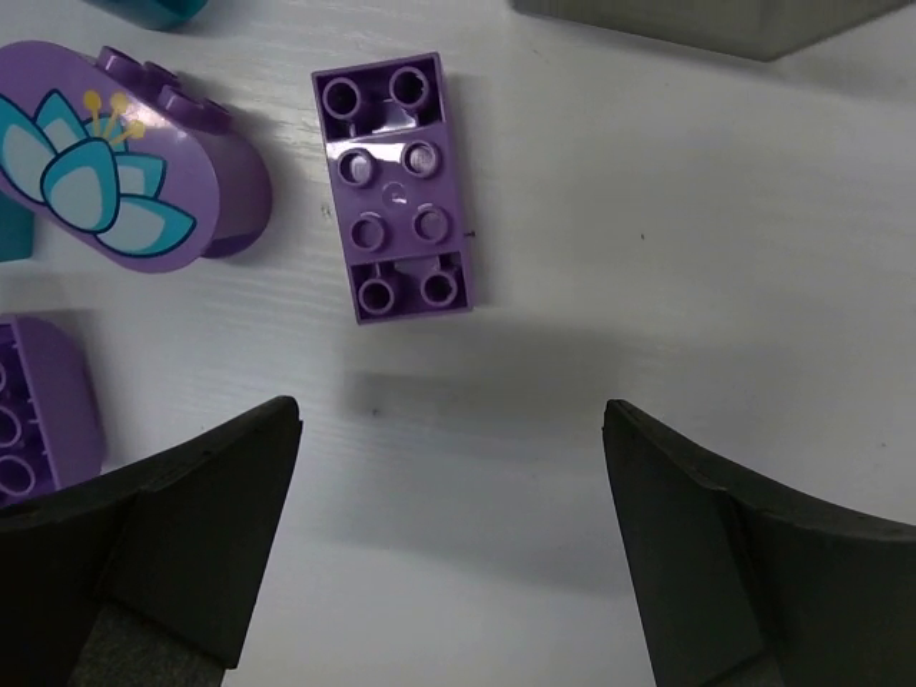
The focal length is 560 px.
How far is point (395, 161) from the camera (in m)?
0.137
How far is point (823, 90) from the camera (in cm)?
14.5
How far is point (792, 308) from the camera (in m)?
0.160
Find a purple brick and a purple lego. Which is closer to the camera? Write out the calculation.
Purple brick: at (52, 440), depth ≈ 16.1 cm
Purple lego: at (382, 110), depth ≈ 14.1 cm
Depths: 14.1 < 16.1
Answer: purple lego
